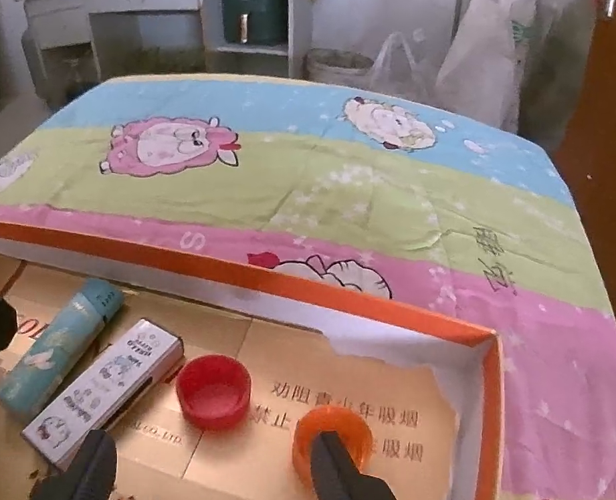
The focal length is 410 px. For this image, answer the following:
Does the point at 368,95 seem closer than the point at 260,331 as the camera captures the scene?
No

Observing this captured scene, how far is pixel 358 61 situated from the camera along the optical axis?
5.484 ft

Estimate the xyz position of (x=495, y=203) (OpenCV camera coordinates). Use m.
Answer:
(0.150, -0.042, 0.305)

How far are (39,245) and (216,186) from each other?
124 mm

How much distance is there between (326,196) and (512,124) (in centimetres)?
114.5

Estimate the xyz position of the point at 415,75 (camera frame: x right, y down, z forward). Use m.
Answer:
(0.317, -0.490, 1.061)

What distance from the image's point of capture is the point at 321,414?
14.8 cm

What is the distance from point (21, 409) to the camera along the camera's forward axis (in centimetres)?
13.2

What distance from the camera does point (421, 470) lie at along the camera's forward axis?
14.3cm

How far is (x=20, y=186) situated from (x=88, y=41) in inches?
61.79

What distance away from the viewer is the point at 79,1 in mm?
1280

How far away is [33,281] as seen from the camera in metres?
0.200

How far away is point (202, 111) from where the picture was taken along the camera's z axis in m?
0.371

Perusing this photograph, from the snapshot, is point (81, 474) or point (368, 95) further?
point (368, 95)

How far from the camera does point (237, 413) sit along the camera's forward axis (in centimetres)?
14.8

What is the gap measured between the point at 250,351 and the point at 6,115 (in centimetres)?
262.7

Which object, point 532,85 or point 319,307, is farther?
point 532,85
